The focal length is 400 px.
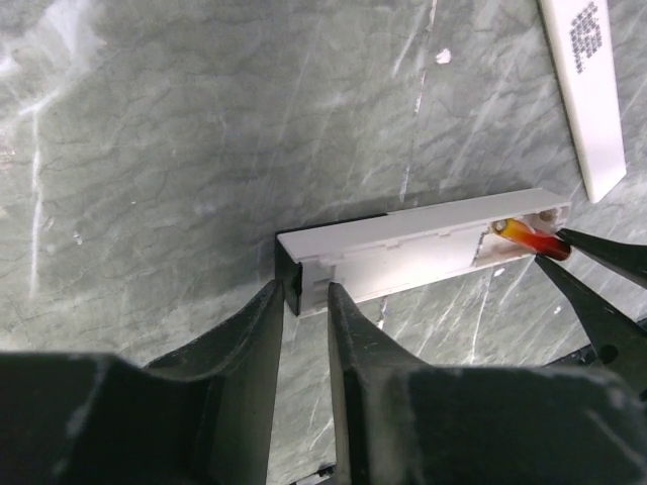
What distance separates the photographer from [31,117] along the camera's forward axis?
102mm

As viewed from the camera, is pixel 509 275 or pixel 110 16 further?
pixel 509 275

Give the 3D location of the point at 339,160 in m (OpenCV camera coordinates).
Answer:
(0.006, -0.032, 0.151)

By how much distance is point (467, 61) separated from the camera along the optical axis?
0.15 metres

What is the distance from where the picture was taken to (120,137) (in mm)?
114

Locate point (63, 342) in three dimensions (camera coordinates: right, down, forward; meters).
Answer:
(-0.091, 0.034, 0.137)

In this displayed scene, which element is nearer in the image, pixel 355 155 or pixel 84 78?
pixel 84 78

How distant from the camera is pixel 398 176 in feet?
0.55

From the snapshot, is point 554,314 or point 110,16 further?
point 554,314

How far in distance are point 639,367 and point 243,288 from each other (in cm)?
13.5

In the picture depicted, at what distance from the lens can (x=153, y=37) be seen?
0.10 meters

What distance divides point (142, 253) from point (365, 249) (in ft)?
0.26

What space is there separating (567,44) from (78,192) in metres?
0.20

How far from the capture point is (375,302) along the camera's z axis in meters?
0.20

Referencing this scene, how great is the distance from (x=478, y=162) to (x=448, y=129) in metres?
0.03

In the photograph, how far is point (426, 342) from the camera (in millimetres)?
244

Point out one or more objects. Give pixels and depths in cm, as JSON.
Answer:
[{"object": "slim white remote control", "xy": [404, 248], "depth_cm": 15.7}]

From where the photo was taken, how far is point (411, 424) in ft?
0.12
